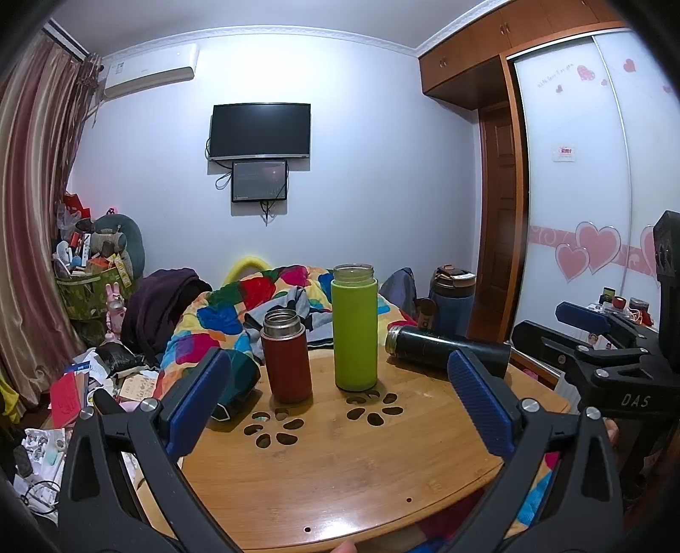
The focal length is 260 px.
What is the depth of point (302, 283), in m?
1.05
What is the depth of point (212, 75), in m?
1.43
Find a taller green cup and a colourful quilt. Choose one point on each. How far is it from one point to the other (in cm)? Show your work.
Taller green cup: at (352, 286), depth ≈ 32.8 cm
Colourful quilt: at (213, 321), depth ≈ 81.2 cm
Gap across the image ≈ 47.3 cm
Depth gap = 81.2 - 32.8 = 48.4 cm
Straight-line distance = √(gap across the image² + depth gap²) = √(47.3² + 48.4²) = 67.7 cm
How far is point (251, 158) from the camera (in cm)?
166.1
